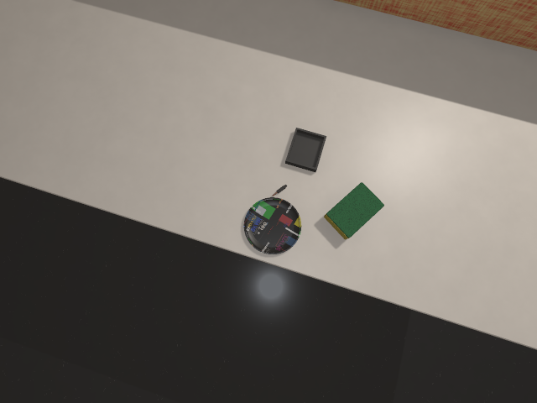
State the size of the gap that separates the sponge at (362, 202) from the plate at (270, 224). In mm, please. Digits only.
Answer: 55
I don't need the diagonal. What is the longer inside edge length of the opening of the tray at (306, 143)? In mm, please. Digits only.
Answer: 82
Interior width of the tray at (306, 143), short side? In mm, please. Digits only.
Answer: 68
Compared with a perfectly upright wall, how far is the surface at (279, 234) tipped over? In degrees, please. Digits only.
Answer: 90
